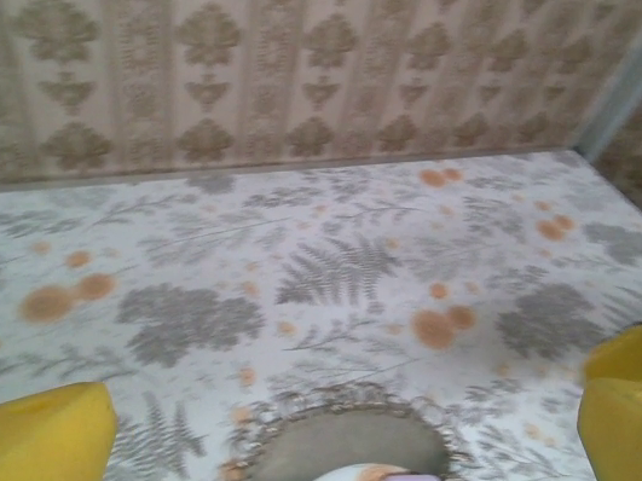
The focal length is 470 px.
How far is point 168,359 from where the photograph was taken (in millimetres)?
413

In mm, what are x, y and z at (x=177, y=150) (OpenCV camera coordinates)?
(-178, -112, 588)

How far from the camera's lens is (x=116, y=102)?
20.34 inches

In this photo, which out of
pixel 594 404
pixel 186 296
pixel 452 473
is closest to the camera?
pixel 594 404

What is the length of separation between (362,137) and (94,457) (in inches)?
24.75

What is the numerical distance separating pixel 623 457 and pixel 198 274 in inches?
17.23

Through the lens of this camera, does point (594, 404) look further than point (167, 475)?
No

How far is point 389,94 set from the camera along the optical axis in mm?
642

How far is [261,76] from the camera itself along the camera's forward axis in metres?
0.555

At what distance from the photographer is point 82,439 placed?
0.284ft

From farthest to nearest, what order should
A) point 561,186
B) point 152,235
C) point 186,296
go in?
1. point 561,186
2. point 152,235
3. point 186,296

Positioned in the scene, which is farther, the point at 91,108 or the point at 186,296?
the point at 91,108

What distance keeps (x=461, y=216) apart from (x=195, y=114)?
367 millimetres

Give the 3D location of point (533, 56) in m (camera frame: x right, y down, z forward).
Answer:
(0.320, -0.277, 0.686)

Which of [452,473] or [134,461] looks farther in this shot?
[452,473]

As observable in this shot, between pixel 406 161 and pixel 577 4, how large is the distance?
0.324 meters

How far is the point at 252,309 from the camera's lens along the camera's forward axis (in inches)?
18.29

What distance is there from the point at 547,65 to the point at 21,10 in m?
0.687

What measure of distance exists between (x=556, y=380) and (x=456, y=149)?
16.67 inches

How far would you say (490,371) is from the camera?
0.470 meters

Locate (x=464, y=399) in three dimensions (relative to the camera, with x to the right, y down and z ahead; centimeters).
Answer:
(13.6, 15.0, 44.2)

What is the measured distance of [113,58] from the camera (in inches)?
18.97

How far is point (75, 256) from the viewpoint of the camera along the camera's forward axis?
18.37 inches
